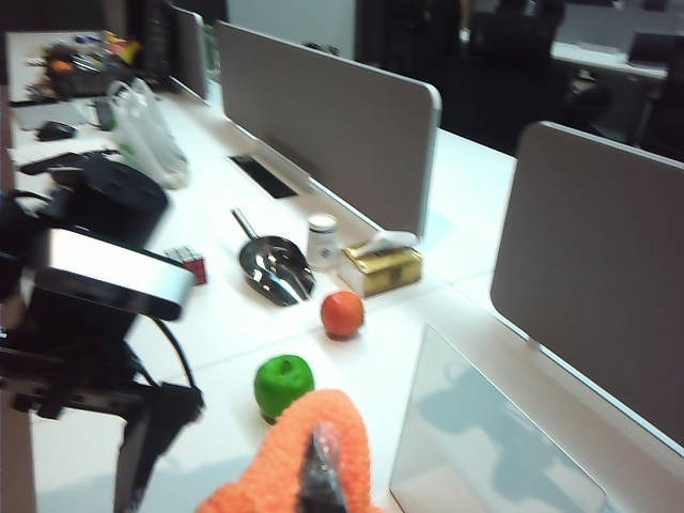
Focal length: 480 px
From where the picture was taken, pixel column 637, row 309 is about 24.1 in away.
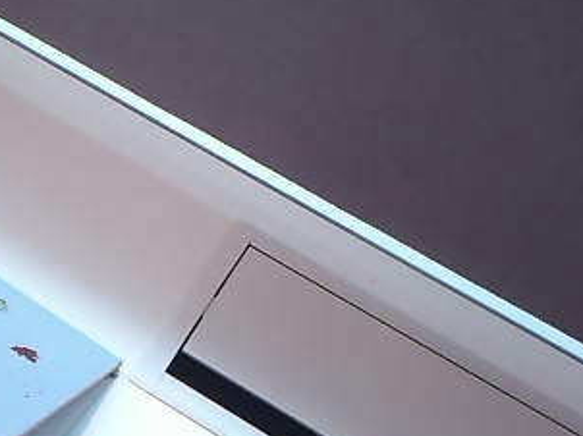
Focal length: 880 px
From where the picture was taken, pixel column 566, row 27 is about 14.2 in away.
